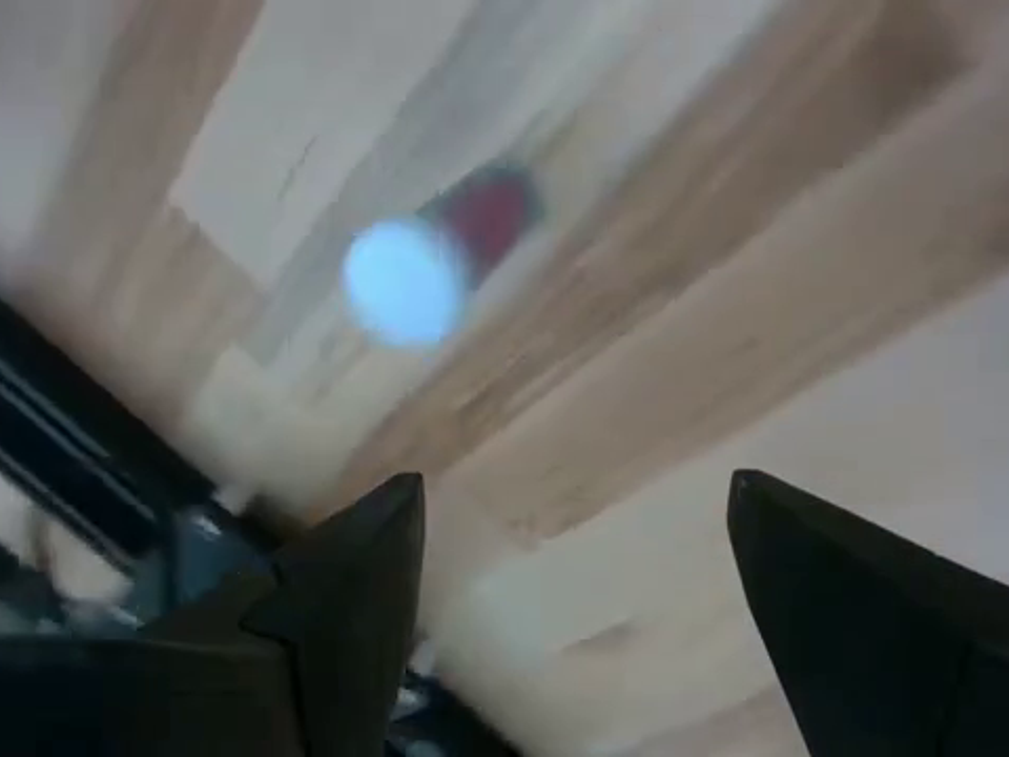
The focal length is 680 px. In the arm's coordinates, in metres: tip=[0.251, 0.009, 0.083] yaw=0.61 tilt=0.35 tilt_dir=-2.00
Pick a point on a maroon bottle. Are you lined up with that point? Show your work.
Maroon bottle: at (434, 259)
Going straight down, the gripper lands at: (654, 292)
Gap right in the picture: about -0.037 m
Gap up in the picture: about 0.027 m
Picture right, in the arm's axes = (cos(yaw), sin(yaw)) = (cos(0.61), sin(0.61)) = (0.820, 0.573)
Picture up, in the arm's axes = (-sin(yaw), cos(yaw)) = (-0.573, 0.820)
Move = gap right * picture right + gap up * picture up = -0.037 * (0.820, 0.573) + 0.027 * (-0.573, 0.820) = (-0.046, 0.001) m
Target = tip + move = (0.251, 0.009) + (-0.046, 0.001) = (0.205, 0.010) m
Distance to move = sqrt((-0.046)^2 + 0.001^2) = 0.046 m
Lined up (within 0.02 m)? 0.046 >= 0.02, so no
